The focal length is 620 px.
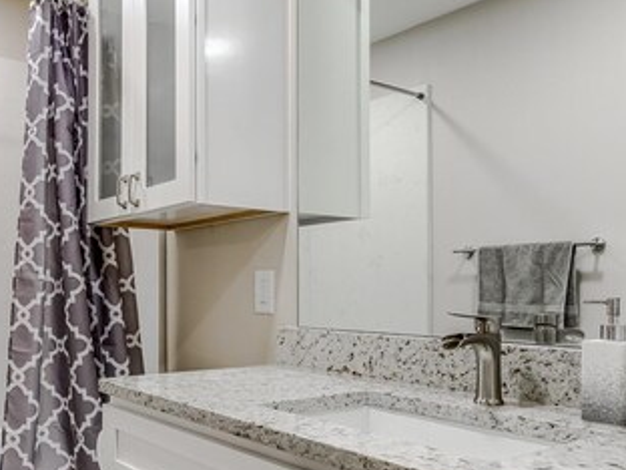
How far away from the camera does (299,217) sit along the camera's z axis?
66.6 inches

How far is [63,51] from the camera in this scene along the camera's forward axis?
6.65 ft

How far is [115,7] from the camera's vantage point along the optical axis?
1.85m

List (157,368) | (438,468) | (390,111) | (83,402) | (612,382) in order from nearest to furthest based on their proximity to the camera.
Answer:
(438,468)
(612,382)
(390,111)
(83,402)
(157,368)

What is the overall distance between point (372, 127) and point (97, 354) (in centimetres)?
121

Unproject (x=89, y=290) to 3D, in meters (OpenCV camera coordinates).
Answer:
(-0.77, 0.19, 2.02)

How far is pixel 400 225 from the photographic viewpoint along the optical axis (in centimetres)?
148

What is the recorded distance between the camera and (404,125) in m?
1.47

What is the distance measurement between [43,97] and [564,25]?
151 centimetres

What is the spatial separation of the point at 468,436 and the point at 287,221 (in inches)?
31.7

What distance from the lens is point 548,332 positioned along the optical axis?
47.7 inches

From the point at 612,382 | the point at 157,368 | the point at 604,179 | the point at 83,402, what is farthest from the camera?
the point at 157,368

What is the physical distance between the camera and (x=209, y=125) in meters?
1.54

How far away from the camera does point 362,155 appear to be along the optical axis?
1557mm

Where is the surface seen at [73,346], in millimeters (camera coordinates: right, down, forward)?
(-802, 372, 1959)

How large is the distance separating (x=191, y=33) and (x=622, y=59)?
35.3 inches

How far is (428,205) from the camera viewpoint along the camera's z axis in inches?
56.5

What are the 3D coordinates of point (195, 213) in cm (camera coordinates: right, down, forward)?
(-34, -6, 177)

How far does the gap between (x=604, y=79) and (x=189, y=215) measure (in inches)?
41.9

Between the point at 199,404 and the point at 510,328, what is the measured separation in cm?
61

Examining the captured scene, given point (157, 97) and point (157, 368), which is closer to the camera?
point (157, 97)

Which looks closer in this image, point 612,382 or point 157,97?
point 612,382

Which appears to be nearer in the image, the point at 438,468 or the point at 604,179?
the point at 438,468
